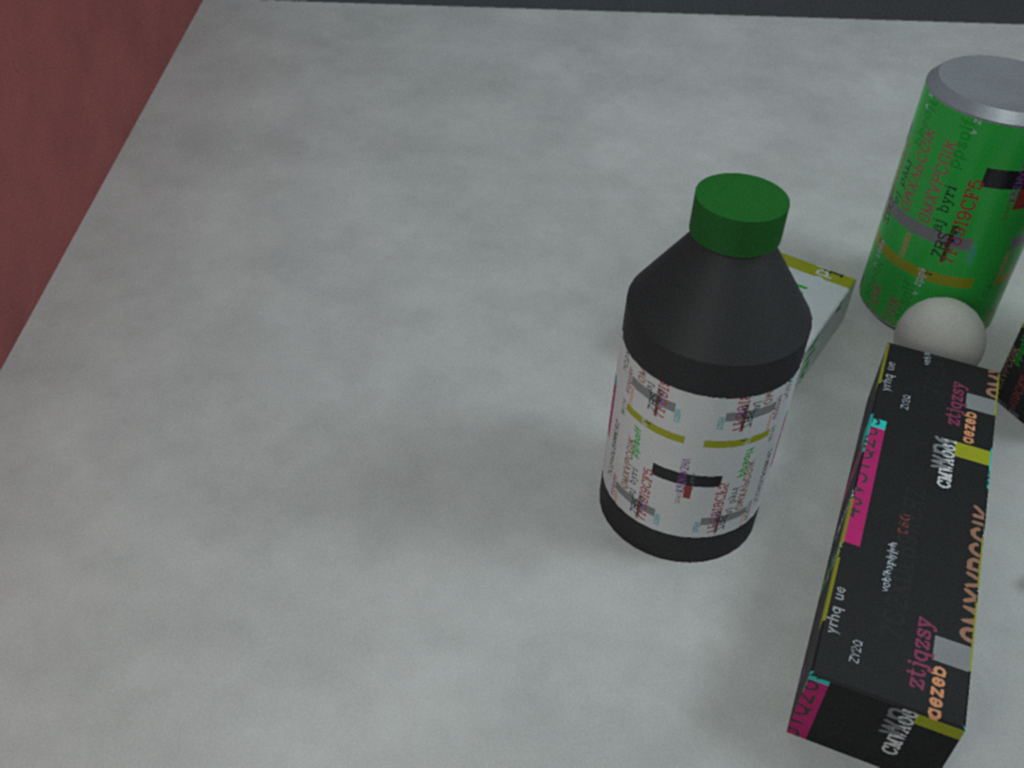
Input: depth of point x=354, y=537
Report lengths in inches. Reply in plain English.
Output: The camera is separated from point x=354, y=537 by 15.7 inches.
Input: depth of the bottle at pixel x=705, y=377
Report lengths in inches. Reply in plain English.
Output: The camera is separated from the bottle at pixel x=705, y=377 by 13.2 inches.
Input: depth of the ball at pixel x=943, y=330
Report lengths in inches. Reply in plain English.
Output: The camera is separated from the ball at pixel x=943, y=330 by 18.0 inches.
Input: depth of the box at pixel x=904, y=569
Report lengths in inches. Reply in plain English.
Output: The camera is separated from the box at pixel x=904, y=569 by 13.9 inches.
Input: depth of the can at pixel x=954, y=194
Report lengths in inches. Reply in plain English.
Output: The camera is separated from the can at pixel x=954, y=194 by 17.9 inches.
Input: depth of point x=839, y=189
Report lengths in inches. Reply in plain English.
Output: The camera is separated from point x=839, y=189 by 24.2 inches.
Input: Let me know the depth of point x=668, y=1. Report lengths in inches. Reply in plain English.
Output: Looking through the camera, point x=668, y=1 is about 127.7 inches away.
